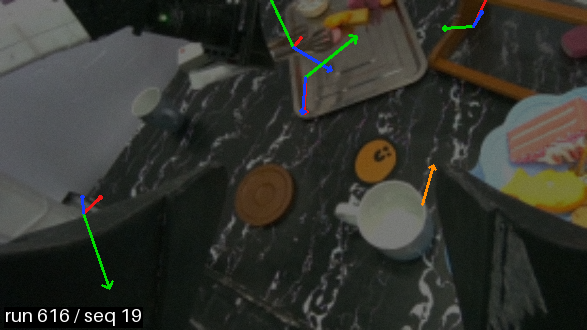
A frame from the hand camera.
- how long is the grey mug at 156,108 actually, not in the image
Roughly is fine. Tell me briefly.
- About 10 cm, I think.
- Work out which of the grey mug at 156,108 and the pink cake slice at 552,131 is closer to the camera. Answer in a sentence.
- The pink cake slice is closer to the camera.
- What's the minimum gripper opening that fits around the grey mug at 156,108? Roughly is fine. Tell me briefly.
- roughly 6 cm
